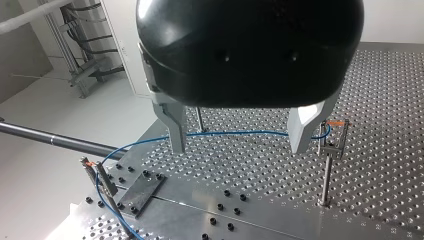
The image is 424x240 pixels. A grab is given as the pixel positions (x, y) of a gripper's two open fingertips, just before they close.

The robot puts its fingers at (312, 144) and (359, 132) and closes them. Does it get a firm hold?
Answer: Yes

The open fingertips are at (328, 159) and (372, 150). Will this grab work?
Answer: No

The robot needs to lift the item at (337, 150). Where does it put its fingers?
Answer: [[313, 140], [350, 130]]

